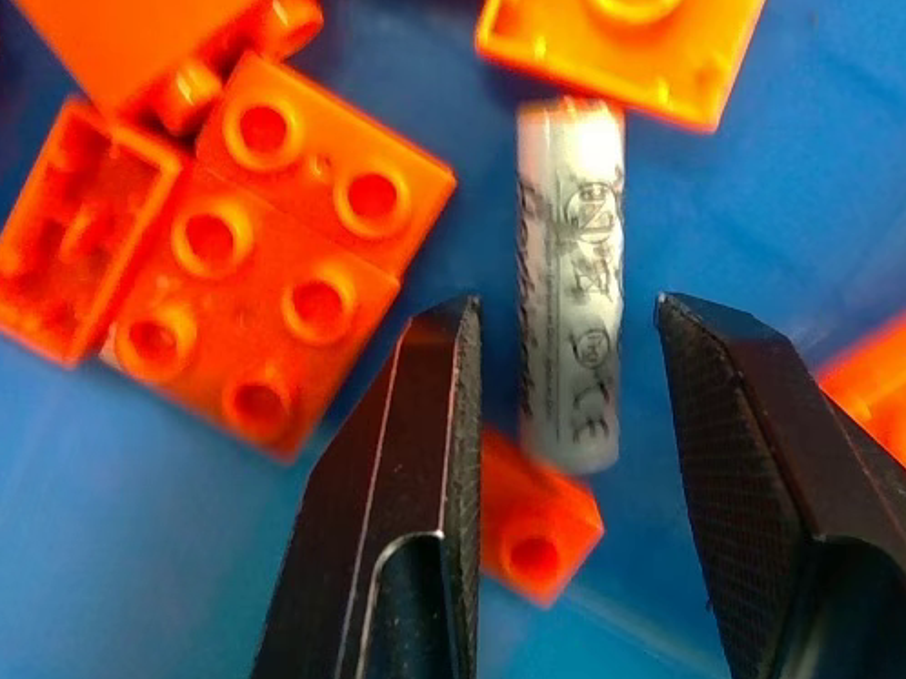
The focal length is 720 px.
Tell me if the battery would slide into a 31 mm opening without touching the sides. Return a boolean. True
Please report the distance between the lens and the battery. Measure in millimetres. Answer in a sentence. Measured from the camera, the battery is 94 mm away.
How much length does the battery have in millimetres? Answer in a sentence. From one end to the other, the battery is roughly 50 mm.
